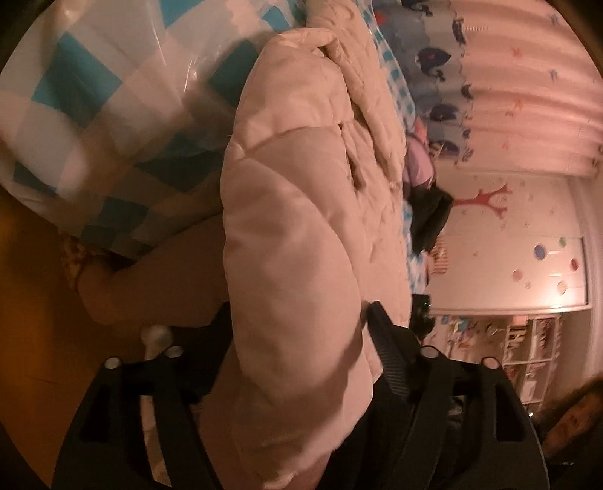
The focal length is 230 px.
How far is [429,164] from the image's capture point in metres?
0.915

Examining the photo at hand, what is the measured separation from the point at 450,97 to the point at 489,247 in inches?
49.01

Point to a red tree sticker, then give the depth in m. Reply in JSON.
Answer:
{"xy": [486, 199], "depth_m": 1.576}

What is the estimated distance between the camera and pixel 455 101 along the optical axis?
1.010 meters

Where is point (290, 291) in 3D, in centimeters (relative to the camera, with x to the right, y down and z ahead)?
(-0.3, 1.6, 8.6)

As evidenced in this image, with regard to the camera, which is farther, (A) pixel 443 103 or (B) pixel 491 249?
(B) pixel 491 249

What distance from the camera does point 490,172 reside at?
1521mm

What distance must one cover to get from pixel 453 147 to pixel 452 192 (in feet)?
1.506

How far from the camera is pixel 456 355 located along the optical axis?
172.5cm

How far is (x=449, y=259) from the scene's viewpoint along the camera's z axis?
1.646 m

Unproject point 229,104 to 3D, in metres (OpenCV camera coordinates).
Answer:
(-0.047, -0.098, 0.134)

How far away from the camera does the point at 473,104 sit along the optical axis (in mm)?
956

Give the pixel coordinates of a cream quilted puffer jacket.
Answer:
(301, 210)

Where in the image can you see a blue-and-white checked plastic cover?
[95,94]

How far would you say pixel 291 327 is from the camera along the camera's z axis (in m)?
0.085

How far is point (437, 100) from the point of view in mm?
1060

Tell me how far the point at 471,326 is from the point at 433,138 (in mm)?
1792

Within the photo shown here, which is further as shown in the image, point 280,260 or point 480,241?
point 480,241

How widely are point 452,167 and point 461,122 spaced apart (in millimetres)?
582

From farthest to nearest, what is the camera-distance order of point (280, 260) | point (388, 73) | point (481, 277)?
1. point (481, 277)
2. point (388, 73)
3. point (280, 260)
